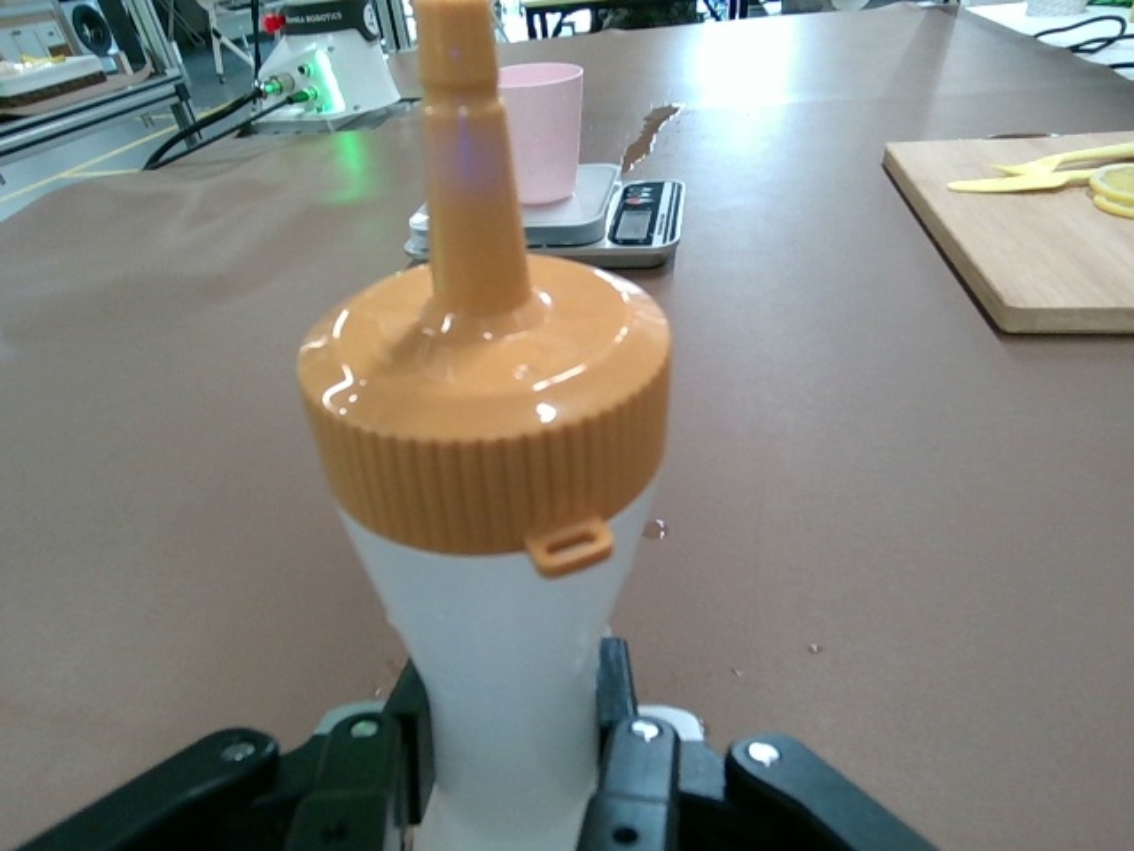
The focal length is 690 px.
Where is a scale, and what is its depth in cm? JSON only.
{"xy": [612, 226], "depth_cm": 50.8}
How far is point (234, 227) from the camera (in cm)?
64.7
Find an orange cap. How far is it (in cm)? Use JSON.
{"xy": [486, 390], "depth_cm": 7.5}
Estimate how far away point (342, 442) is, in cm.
7.7
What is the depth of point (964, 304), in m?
0.407
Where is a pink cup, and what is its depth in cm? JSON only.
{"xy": [541, 93], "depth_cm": 45.0}
